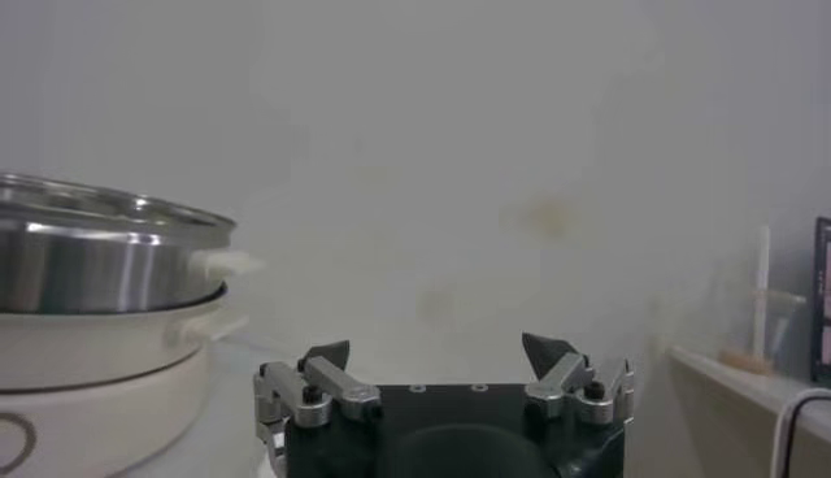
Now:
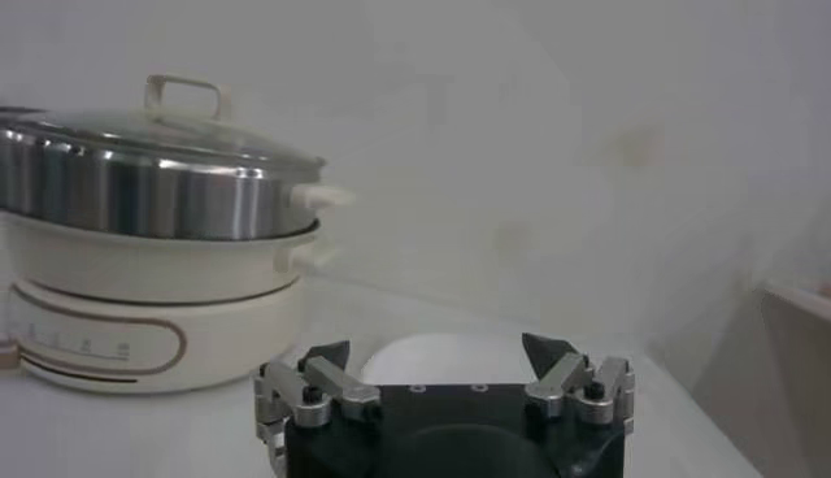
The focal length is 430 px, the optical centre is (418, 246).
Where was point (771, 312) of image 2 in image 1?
[680, 378]
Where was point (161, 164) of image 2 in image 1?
[31, 228]
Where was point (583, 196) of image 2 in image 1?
[506, 264]
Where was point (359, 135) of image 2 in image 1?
[284, 196]
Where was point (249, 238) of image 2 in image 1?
[139, 310]
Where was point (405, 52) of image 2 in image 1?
[335, 118]
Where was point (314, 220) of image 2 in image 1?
[220, 286]
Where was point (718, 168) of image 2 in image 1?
[627, 241]
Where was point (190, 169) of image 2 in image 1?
[67, 234]
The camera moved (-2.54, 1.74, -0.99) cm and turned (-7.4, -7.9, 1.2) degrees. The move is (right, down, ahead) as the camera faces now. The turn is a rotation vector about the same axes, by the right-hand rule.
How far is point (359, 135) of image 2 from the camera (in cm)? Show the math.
Match in image 1: (284, 196)
Lens distortion: small
Corrected for the turn = (284, 196) rotated by (7.4, 7.9, -1.2) degrees = (343, 143)
Disparity in x = 343 - 359 = -16 px
Pixels from centre = 343 - 418 = -75 px
Depth = (focal length * move right - pixels from centre * move ahead) / disparity = (430 * (-2.54) - (-75) * (-0.99)) / (-16) = (-1092.2 - 74.25) / (-16) = -1166.45 / (-16) = 72.9 cm
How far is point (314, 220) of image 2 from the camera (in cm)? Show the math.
Match in image 1: (220, 286)
Lens distortion: small
Corrected for the turn = (220, 286) rotated by (7.4, 7.9, -1.2) degrees = (289, 233)
Disparity in x = 289 - 314 = -25 px
Pixels from centre = 289 - 418 = -129 px
Depth = (focal length * move right - pixels from centre * move ahead) / disparity = (430 * (-2.54) - (-129) * (-0.99)) / (-25) = (-1092.2 - 127.71) / (-25) = -1219.91 / (-25) = 48.8 cm
